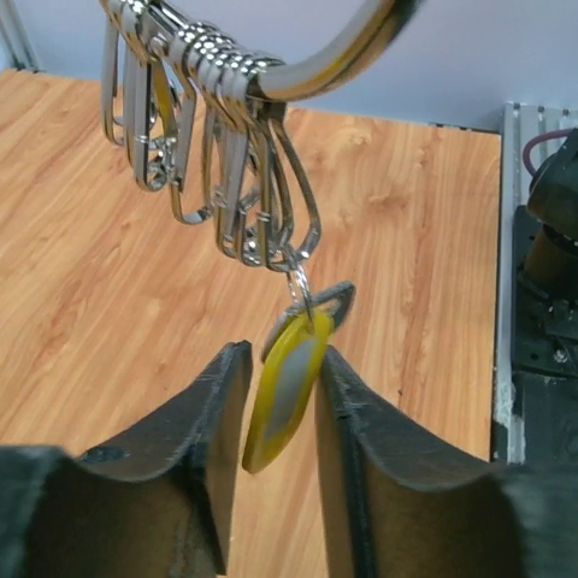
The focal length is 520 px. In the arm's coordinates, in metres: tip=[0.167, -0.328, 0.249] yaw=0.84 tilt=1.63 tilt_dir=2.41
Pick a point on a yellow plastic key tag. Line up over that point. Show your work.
Yellow plastic key tag: at (296, 354)
Spot straight below the gripper: (302, 575)
Gap right in the image ≈ 0.006 m
Gap up in the image ≈ -0.012 m (measured in the arm's xy plane; from this camera angle, the point appears above the landing spot)
Image right, in the arm's axes = (cos(yaw), sin(yaw)) = (cos(0.84), sin(0.84)) = (0.667, 0.745)
Image up, in the arm's axes = (-sin(yaw), cos(yaw)) = (-0.745, 0.667)
Move = gap right × image right + gap up × image up = 0.006 × (0.667, 0.745) + (-0.012) × (-0.745, 0.667) = (0.013, -0.004) m
New position = tip + move = (0.167, -0.328) + (0.013, -0.004) = (0.180, -0.332) m
Distance to move = √(0.013² + (-0.004)²) = 0.014 m
Lined up already (within 0.02 m)? 0.014 < 0.02, so yes
